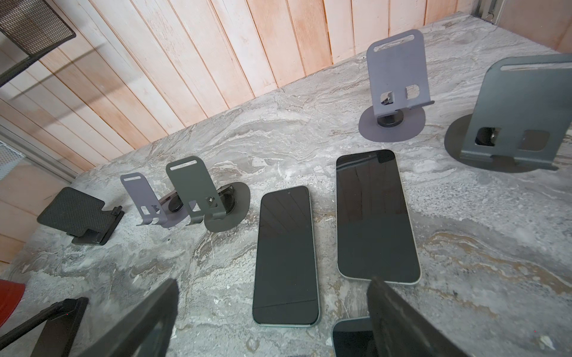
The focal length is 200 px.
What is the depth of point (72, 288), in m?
0.350
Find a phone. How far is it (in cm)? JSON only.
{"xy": [284, 299], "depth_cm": 20.3}
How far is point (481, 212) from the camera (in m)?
0.186
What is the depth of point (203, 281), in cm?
25.8
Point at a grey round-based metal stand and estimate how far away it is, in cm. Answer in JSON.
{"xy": [503, 164], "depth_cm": 20.2}
